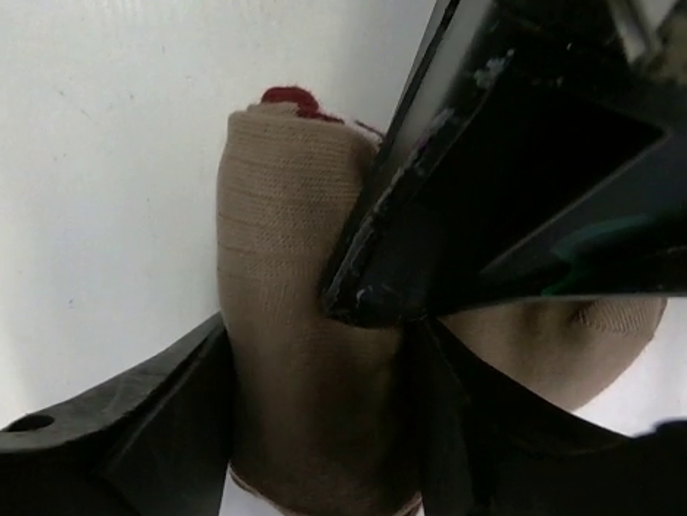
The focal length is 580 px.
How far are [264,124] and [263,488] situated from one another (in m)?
0.082

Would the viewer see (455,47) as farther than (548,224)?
No

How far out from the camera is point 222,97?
0.136 meters

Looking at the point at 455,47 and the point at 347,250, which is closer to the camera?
the point at 455,47

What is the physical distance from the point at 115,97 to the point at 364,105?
0.059 metres

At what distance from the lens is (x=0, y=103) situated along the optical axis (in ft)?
0.435

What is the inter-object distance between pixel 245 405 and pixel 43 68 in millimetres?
90

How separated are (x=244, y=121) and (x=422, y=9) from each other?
5.3cm

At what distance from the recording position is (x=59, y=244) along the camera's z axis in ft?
0.474

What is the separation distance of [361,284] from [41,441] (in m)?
0.063

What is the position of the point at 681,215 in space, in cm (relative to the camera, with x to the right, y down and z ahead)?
(5.2, -0.7, 8.7)

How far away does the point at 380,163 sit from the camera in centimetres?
10.4

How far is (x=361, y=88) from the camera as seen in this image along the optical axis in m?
0.138

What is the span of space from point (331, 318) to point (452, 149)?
5.7 centimetres

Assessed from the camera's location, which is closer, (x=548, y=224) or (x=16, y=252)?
(x=548, y=224)

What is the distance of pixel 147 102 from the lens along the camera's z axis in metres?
0.135

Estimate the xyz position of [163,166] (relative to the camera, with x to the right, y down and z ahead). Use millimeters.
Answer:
(-44, -22, 140)

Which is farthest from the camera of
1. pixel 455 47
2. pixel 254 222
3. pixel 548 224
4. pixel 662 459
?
pixel 254 222

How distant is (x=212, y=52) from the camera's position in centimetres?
13.3

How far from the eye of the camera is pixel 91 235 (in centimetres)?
14.4

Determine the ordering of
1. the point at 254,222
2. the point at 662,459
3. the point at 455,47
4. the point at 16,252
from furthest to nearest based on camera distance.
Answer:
the point at 16,252 > the point at 254,222 > the point at 455,47 > the point at 662,459

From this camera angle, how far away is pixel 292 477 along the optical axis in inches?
5.14

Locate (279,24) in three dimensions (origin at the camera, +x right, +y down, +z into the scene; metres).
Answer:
(-0.015, -0.054, 0.132)
